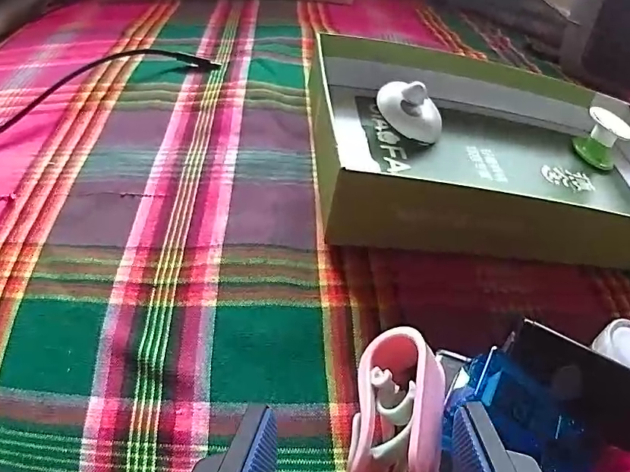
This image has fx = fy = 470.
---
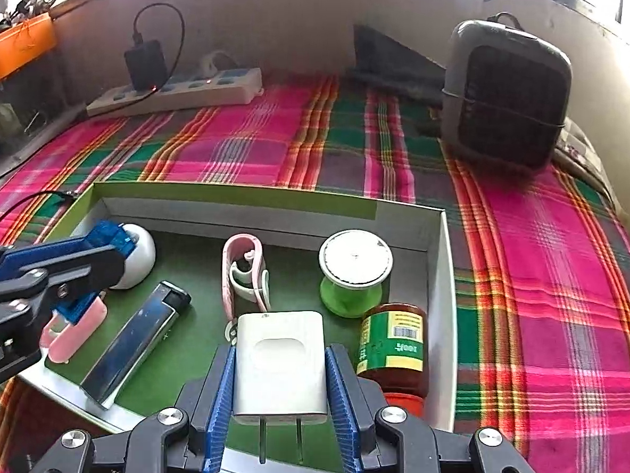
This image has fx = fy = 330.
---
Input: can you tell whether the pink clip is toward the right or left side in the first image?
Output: right
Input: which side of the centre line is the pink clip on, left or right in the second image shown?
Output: left
